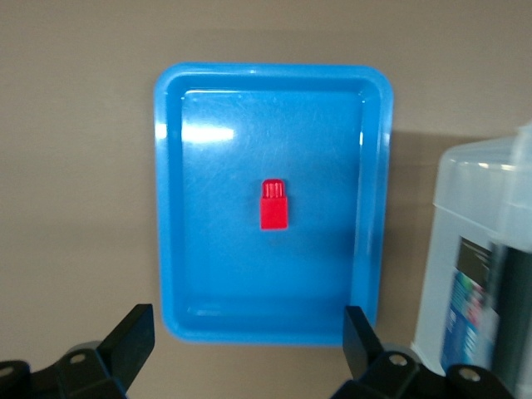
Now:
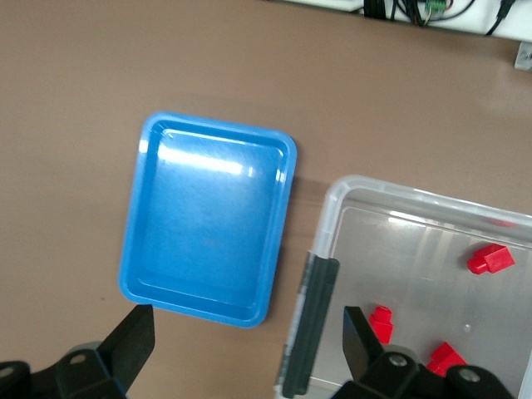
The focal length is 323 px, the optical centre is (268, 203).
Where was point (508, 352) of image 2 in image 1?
out of view
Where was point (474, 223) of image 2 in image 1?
out of view
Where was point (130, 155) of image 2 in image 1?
[137, 138]
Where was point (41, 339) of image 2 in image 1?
out of view
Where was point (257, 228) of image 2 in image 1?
[341, 210]
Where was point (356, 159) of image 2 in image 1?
[467, 91]
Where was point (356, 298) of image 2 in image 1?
hidden
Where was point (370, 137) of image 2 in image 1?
[485, 56]
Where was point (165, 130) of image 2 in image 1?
[186, 92]
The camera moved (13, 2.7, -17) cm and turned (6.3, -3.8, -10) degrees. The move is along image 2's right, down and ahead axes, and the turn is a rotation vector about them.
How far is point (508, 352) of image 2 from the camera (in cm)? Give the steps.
Match in image 1: out of view, so can't triangulate
Estimated depth ≈ 53.2 cm
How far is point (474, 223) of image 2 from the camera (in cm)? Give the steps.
Match in image 1: out of view, so can't triangulate
Estimated depth ≈ 45.4 cm
